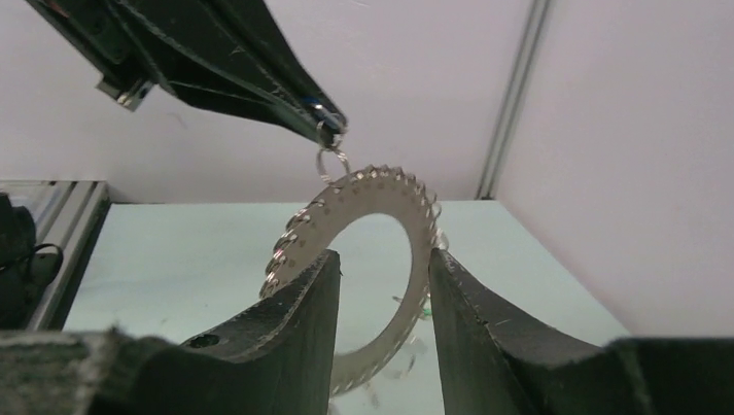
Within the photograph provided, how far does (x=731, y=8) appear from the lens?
482 millimetres

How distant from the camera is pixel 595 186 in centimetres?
67.3

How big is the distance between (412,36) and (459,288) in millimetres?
729

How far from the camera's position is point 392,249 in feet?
2.304

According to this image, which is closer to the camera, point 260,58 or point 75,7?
point 75,7

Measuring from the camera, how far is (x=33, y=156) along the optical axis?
712 millimetres

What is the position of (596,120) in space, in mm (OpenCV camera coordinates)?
(357, -134, 668)

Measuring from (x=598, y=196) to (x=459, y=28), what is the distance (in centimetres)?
37.1

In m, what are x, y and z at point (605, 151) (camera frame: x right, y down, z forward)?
(0.362, -0.084, 0.652)

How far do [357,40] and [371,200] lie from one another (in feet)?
1.929

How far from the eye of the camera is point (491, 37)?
79.3 cm

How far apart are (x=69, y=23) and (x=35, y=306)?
475mm

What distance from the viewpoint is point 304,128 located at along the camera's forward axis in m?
0.212

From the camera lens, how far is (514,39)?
0.806 m

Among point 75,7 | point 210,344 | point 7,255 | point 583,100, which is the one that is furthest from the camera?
point 583,100

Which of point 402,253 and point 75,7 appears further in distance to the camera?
point 402,253

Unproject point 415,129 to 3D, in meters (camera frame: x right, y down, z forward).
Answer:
(0.095, -0.151, 0.854)

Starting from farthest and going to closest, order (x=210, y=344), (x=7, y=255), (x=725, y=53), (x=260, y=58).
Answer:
(x=725, y=53)
(x=7, y=255)
(x=260, y=58)
(x=210, y=344)

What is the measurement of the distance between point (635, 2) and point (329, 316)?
0.696m

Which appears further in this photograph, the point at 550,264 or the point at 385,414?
the point at 550,264

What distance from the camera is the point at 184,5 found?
153 mm

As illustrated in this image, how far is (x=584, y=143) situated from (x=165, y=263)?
2.132 feet

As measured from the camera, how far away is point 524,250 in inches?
29.74
